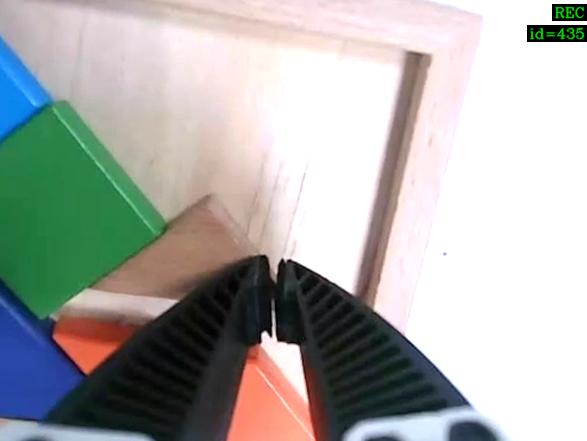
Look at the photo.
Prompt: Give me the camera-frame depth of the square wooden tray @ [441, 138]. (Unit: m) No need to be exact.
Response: 0.12 m.

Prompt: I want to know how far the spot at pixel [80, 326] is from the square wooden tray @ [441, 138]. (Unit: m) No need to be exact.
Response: 0.09 m.

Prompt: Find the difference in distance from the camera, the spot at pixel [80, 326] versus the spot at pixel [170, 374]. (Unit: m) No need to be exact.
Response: 0.04 m.

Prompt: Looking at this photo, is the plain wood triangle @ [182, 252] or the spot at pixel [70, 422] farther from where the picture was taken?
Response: The plain wood triangle @ [182, 252].

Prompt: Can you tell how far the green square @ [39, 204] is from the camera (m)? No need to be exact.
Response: 0.11 m.

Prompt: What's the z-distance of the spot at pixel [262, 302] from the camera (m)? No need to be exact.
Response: 0.12 m.

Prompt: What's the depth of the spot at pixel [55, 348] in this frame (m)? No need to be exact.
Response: 0.12 m.

